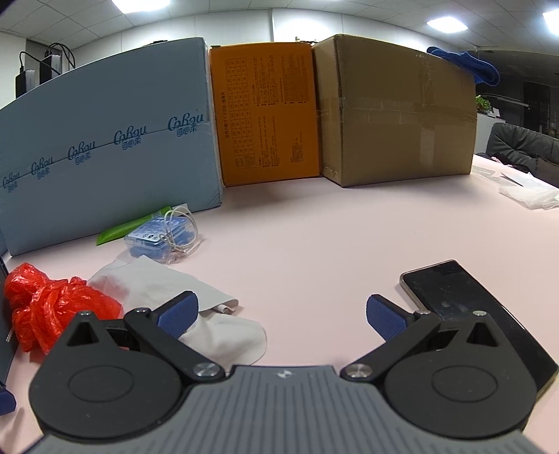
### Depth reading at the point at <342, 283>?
roughly 22.2 cm

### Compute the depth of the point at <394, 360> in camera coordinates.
roughly 5.8 cm

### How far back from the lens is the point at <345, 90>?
roughly 37.6 cm

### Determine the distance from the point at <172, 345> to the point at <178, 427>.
roughly 3.2 cm

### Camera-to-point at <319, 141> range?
roughly 50.2 cm

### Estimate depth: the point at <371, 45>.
roughly 35.2 cm

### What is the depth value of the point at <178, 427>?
roughly 3.7 cm

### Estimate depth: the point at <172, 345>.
roughly 6.6 cm

